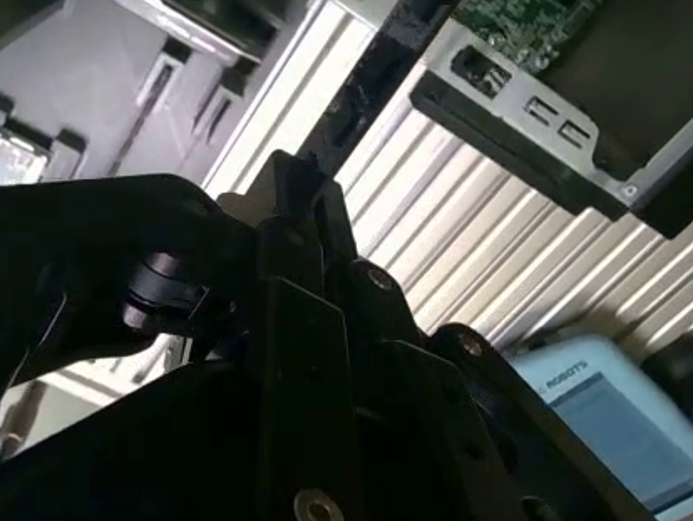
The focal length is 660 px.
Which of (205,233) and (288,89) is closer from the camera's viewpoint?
(205,233)

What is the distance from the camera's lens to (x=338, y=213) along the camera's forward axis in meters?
0.143

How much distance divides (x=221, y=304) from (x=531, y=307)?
403 millimetres

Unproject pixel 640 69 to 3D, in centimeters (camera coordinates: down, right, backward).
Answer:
(-8.8, 13.4, -31.3)

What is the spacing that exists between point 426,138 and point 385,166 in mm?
30

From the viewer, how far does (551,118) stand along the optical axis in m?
0.222

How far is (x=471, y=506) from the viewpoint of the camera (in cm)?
7.3

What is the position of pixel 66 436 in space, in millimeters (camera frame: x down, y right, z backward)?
(18, -29, -68)

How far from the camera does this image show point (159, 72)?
0.346 metres

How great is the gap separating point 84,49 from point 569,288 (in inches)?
13.85

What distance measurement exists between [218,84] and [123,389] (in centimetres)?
26.3

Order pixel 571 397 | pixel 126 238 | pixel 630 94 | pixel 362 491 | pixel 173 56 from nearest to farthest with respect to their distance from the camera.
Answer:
pixel 362 491, pixel 126 238, pixel 630 94, pixel 173 56, pixel 571 397

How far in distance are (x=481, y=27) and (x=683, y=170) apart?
0.160 metres

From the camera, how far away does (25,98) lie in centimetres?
36.1

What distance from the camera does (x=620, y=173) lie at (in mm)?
247

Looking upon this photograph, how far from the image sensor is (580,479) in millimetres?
97

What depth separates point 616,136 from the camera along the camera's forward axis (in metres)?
0.306

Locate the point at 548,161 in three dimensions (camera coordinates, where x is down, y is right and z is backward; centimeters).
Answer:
(-3.7, 7.5, -25.4)

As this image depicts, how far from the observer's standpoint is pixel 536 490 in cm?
10.0

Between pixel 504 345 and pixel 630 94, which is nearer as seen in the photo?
pixel 630 94

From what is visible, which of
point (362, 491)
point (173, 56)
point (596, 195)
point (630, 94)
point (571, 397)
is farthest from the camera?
point (571, 397)

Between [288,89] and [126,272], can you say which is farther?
[288,89]

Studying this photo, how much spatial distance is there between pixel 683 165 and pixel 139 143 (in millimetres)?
282
